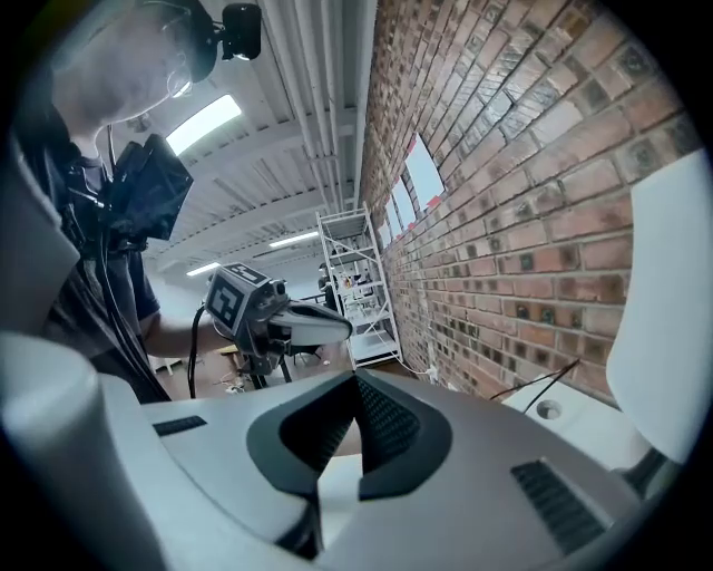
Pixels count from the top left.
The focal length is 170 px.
### Depth-wise, point (319, 261) or point (357, 184): which comes first?
a: point (319, 261) b: point (357, 184)
b

### Which one's further back, point (404, 307) or point (445, 385)?
a: point (404, 307) b: point (445, 385)
a

### Which is nearer to us in this shot, point (236, 248) or point (215, 222)?
a: point (215, 222) b: point (236, 248)
a

### Report the point-to-point distance between point (365, 194) and point (236, 248).
a: 732 cm b: 378 cm
b

### the depth at point (365, 194)?
a: 190 cm b: 95 cm c: 380 cm
a

